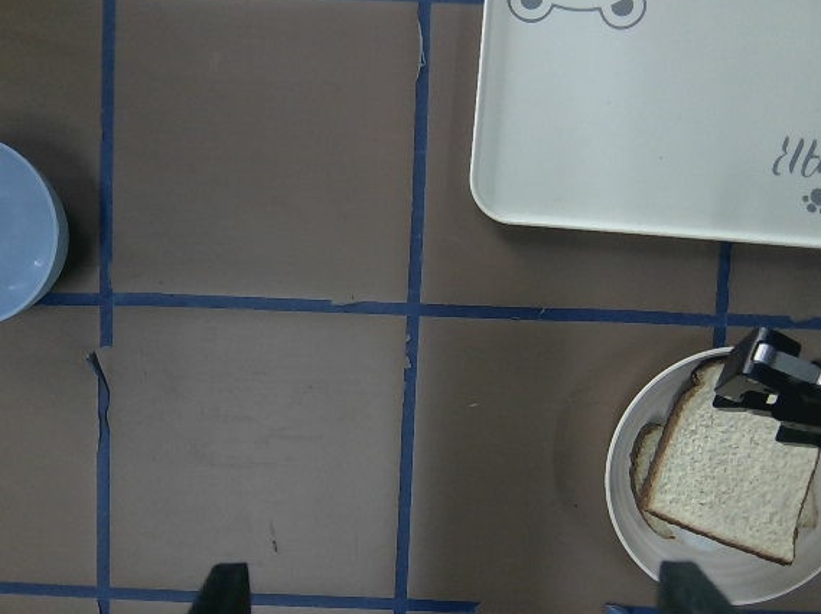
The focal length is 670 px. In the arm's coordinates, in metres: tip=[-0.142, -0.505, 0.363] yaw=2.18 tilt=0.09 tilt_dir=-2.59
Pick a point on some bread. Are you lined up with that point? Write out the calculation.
Bread: pixel (725, 482)
Spot straight below the gripper: (414, 401)
Gap right in the image: about 0.225 m
Gap up in the image: about -0.058 m
Image right, in the arm's axes = (cos(yaw), sin(yaw)) = (cos(2.18), sin(2.18)) = (-0.572, 0.820)
Image up, in the arm's axes = (-sin(yaw), cos(yaw)) = (-0.820, -0.572)
Move = gap right * image right + gap up * image up = 0.225 * (-0.572, 0.820) + (-0.058) * (-0.820, -0.572) = (-0.081, 0.218) m
Target = tip + move = (-0.142, -0.505) + (-0.081, 0.218) = (-0.223, -0.287) m
Length of the move = sqrt((-0.081)^2 + 0.218^2) = 0.233 m
Lined up (within 0.02 m)? 0.233 >= 0.02, so no
